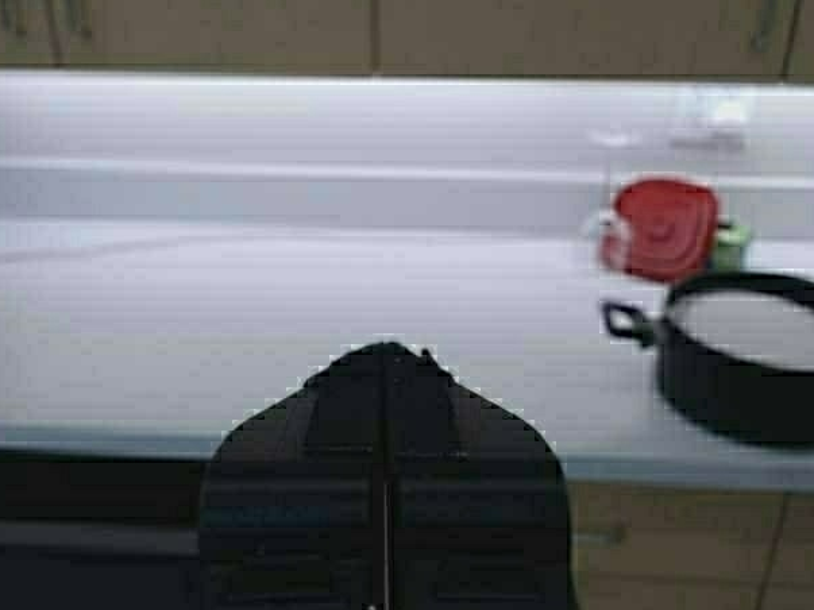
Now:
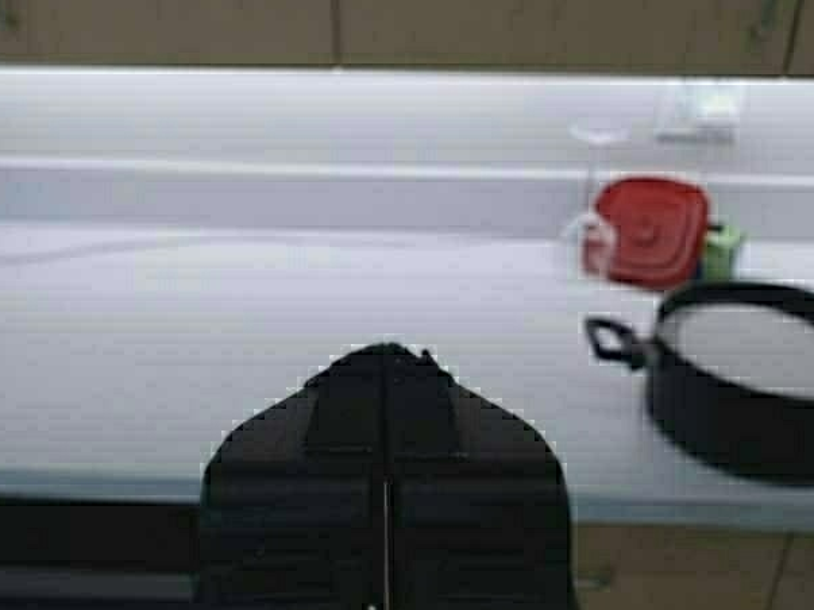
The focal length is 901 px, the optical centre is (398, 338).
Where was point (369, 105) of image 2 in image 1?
[402, 112]
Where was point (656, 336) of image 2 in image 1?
[667, 317]
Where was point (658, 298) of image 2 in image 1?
[668, 287]
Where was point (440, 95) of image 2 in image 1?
[468, 102]
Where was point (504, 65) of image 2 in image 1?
[527, 72]
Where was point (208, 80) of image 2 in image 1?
[254, 88]
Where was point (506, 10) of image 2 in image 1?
[530, 22]
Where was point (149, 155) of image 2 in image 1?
[198, 158]
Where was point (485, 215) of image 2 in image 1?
[509, 214]
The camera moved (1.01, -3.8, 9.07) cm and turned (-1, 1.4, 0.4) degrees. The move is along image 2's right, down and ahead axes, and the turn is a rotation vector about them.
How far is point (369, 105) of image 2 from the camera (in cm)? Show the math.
Same point in image 1: (402, 112)
Lens distortion: small
With the camera's turn undone = (402, 112) rotated by (1, -1.4, -0.4) degrees = (378, 95)
Parallax in y = 95 - 105 = -10 px
Pixels from centre = 95 - 338 = -243 px
Depth = (focal length * move down - pixels from centre * move ahead) / parallax = (901 * (-3.8) - (-243) * 9.07) / (-10) = (-3423.8 - (-2204.01)) / (-10) = -1219.79 / (-10) = 122.0 cm
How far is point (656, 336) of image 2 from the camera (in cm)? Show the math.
Same point in image 1: (667, 317)
Lens distortion: small
With the camera's turn undone = (667, 317) rotated by (1, -1.4, -0.4) degrees = (643, 300)
Parallax in y = 300 - 336 = -36 px
Pixels from centre = 300 - 338 = -38 px
Depth = (focal length * move down - pixels from centre * move ahead) / parallax = (901 * (-3.8) - (-38) * 9.07) / (-36) = (-3423.8 - (-344.66)) / (-36) = -3079.14 / (-36) = 85.5 cm
